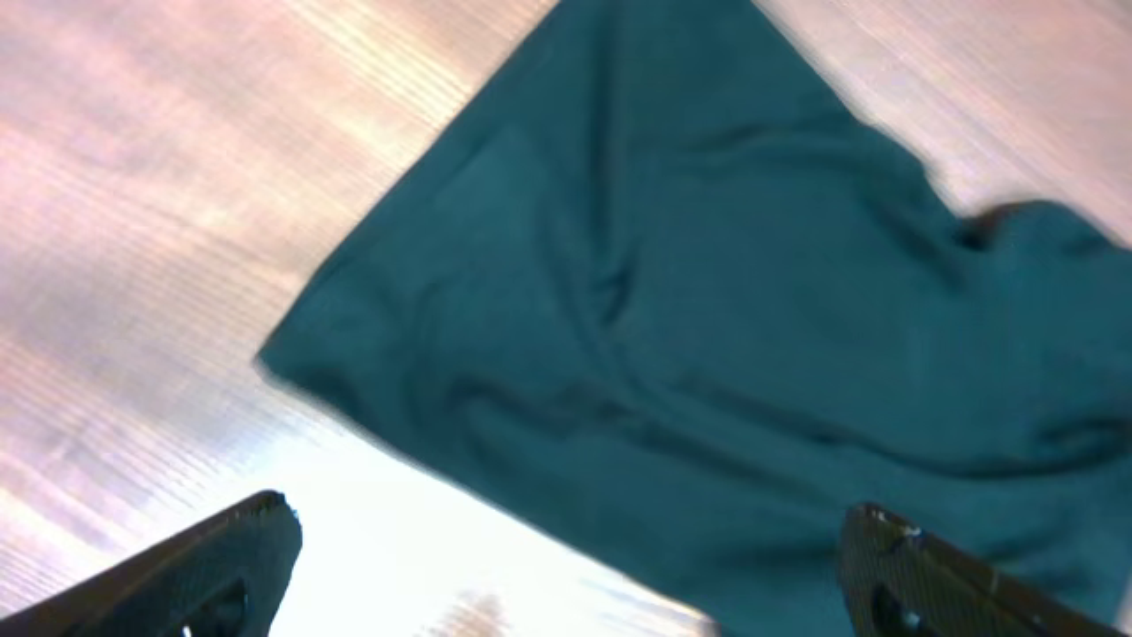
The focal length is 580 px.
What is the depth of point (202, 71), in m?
0.34
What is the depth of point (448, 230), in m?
0.37
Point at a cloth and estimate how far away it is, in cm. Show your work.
Position in the image: (662, 312)
Edge pixels: (631, 576), (894, 142)
Size in the image = √((894 - 631)² + (576 - 142)²) = 507 px
Physical size ≈ 36.8 cm
Depth = focal length · physical size / size in the image = 580 · 36.8 / 507 = 42.1 cm
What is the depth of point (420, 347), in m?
0.36
